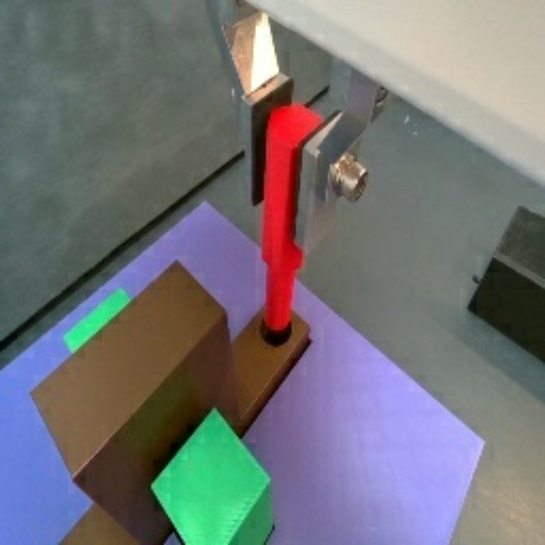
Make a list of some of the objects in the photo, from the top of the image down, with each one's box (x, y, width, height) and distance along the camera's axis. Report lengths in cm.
purple board: [0, 204, 483, 341]; 17.4 cm
black box: [468, 207, 77, 155]; 25.4 cm
brown block: [32, 264, 206, 281]; 10.2 cm
green block: [64, 290, 66, 63]; 15.5 cm
brown block: [232, 313, 77, 121]; 18.9 cm
green block: [151, 409, 121, 136]; 11.3 cm

